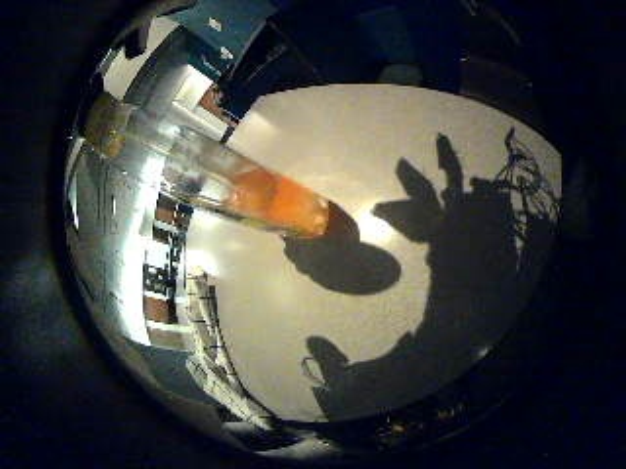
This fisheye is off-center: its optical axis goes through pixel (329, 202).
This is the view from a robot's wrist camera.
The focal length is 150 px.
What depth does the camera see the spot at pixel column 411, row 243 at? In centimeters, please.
approx. 8.3 cm
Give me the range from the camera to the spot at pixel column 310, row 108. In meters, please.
approx. 0.212 m
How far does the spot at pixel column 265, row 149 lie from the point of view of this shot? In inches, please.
approx. 9.7 in
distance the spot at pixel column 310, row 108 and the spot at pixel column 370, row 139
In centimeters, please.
approx. 14.2 cm
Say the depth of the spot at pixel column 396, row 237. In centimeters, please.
approx. 8.9 cm
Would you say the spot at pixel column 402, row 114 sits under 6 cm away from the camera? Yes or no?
no
